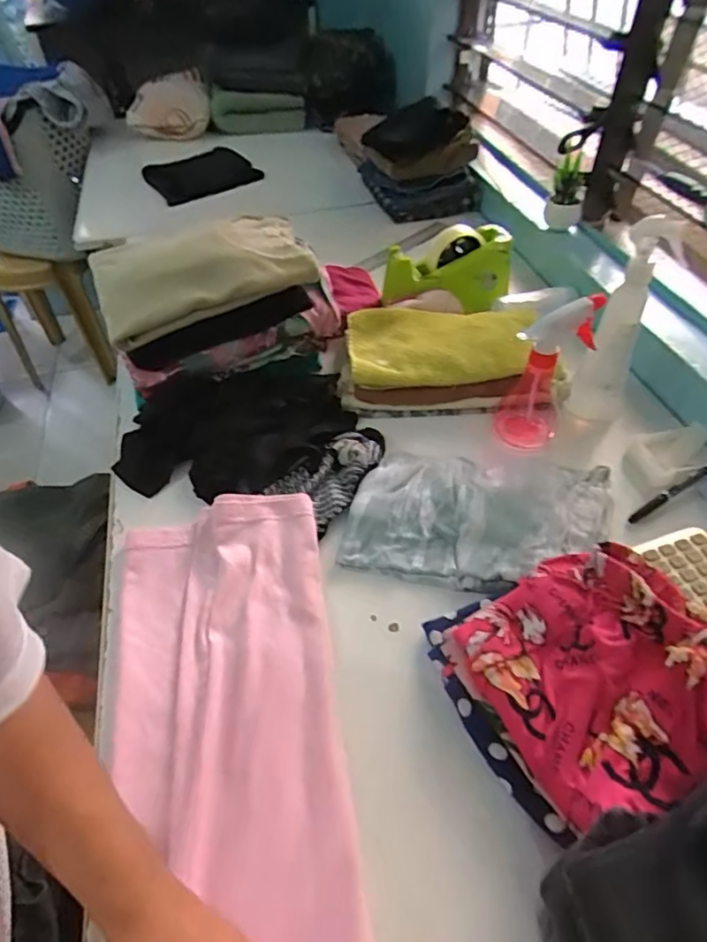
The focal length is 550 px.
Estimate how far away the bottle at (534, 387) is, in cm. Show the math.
Endpoints: (593, 294), (518, 449)
Real size ≈ 19.4 cm
Apparent size = √((593 − 518)² + (449 − 294)²) = 172 px
Depth = focal length × real size / apparent size = 550 × 19.4 / 172 = 62.0 cm
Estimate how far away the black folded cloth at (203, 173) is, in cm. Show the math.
Endpoints: (151, 188), (251, 162)
Real size ≈ 22.6 cm
Apparent size = √((251 − 151)² + (188 − 162)²) = 103 px
Depth = focal length × real size / apparent size = 550 × 22.6 / 103 = 120.7 cm
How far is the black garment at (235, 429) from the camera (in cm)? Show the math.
Endpoints: (121, 441), (358, 421)
Real size ≈ 28.7 cm
Apparent size = √((358 − 121)² + (441 − 421)²) = 238 px
Depth = focal length × real size / apparent size = 550 × 28.7 / 238 = 66.3 cm
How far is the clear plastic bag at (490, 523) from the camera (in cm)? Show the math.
Endpoints: (346, 519), (608, 530)
Real size ≈ 27.4 cm
Apparent size = √((608 − 346)² + (530 − 519)²) = 262 px
Depth = focal length × real size / apparent size = 550 × 27.4 / 262 = 57.5 cm
